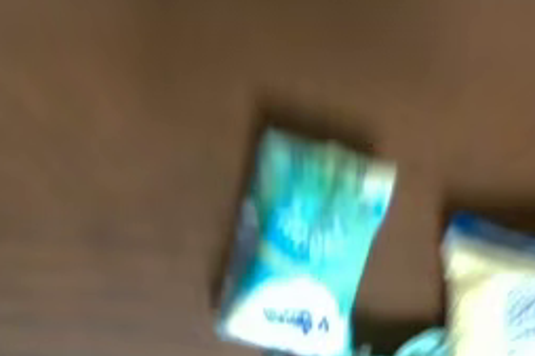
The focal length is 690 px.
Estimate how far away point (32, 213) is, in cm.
26.2
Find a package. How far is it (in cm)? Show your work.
Pixel: (314, 209)
Endpoints: (238, 231), (362, 262)
Apparent size = √((362 - 238)² + (262 - 231)²) = 128 px
Physical size ≈ 4.7 cm
Distance = focal length · physical size / apparent size = 690 · 4.7 / 128 = 25.3 cm
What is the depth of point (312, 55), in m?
0.283
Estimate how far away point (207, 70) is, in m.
0.275
